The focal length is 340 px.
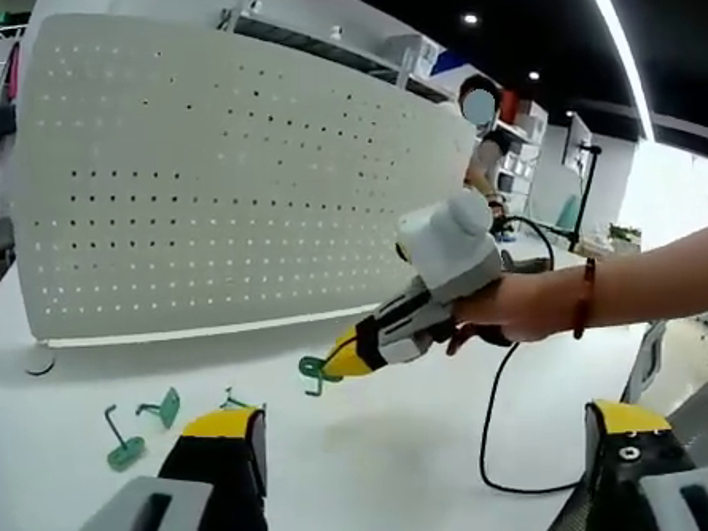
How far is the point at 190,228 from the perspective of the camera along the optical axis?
365mm

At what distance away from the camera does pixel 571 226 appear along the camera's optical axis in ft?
6.17

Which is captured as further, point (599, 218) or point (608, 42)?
point (599, 218)

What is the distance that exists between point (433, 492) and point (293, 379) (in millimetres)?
204

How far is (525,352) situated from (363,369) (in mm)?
383

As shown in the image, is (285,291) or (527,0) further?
(527,0)

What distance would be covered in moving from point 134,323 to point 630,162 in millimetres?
6065

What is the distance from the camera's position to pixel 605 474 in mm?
53

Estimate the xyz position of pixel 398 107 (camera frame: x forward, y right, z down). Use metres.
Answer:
(0.466, 0.060, -0.239)

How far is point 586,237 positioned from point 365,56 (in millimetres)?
2762

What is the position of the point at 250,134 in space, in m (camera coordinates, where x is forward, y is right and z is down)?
(0.365, -0.128, -0.151)

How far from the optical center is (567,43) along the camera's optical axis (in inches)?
103.31

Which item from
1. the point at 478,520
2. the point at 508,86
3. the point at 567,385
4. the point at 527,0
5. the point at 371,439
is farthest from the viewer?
the point at 508,86

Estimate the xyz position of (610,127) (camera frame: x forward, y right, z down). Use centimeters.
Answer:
(399.2, 410.4, -229.6)

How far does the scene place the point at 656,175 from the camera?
3625 mm

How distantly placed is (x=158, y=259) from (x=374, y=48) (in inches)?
131.43

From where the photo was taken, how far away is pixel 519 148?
424.1 centimetres

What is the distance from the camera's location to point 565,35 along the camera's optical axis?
2.47m

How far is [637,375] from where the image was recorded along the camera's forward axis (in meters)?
0.73

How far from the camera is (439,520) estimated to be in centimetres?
21.7

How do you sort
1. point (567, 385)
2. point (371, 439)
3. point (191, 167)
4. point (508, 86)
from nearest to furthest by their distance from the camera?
point (371, 439), point (191, 167), point (567, 385), point (508, 86)

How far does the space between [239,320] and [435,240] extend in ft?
1.04

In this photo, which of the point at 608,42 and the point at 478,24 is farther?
the point at 478,24
